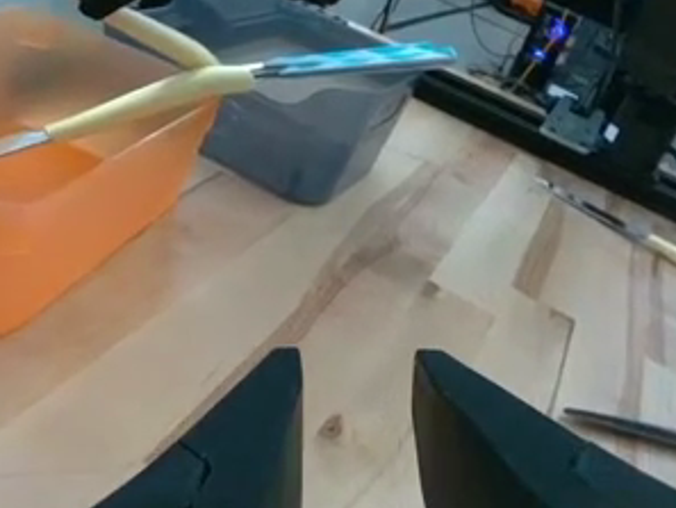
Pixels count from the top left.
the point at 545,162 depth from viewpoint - 71.2 cm.
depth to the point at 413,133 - 65.3 cm.
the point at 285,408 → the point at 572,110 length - 78.4 cm.
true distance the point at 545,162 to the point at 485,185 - 13.6 cm.
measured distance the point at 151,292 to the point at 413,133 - 37.1 cm.
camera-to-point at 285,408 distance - 8.3 cm.
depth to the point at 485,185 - 60.4 cm.
